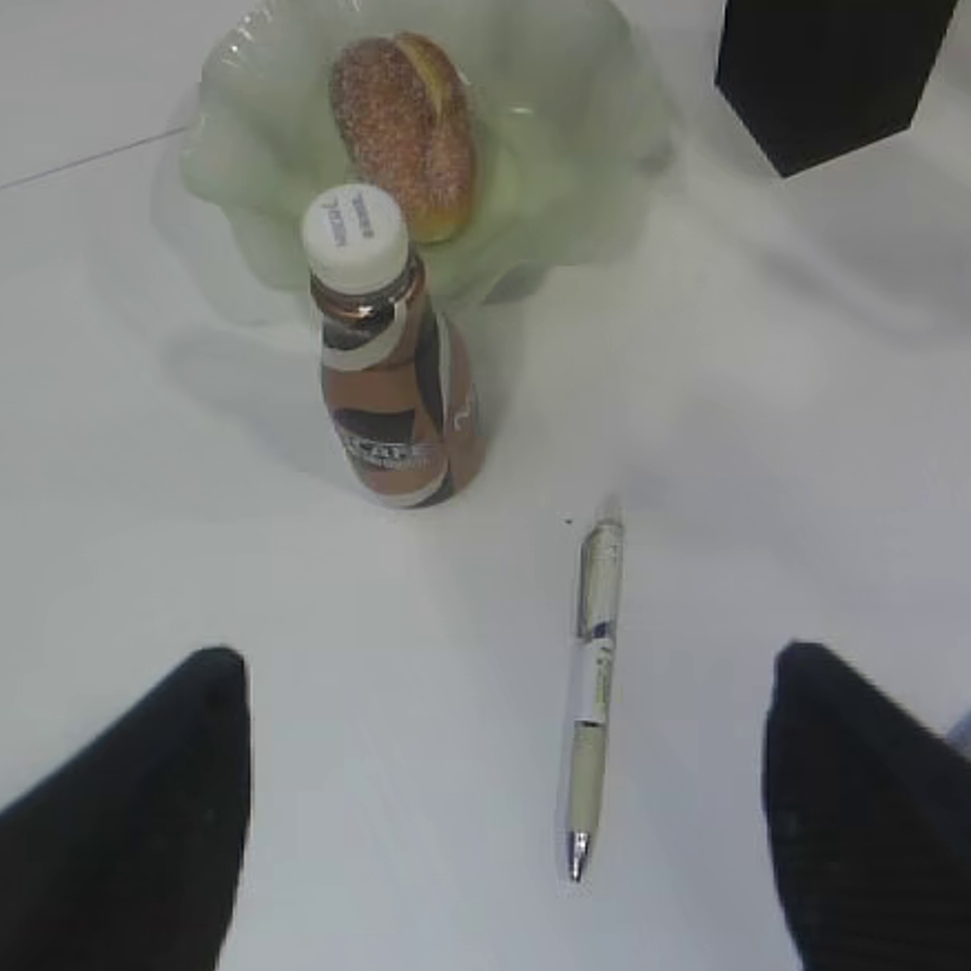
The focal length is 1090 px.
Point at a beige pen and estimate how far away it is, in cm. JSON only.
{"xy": [593, 694], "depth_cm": 41.5}
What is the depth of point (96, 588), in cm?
45.9
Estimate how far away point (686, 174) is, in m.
0.537
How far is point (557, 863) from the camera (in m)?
0.397
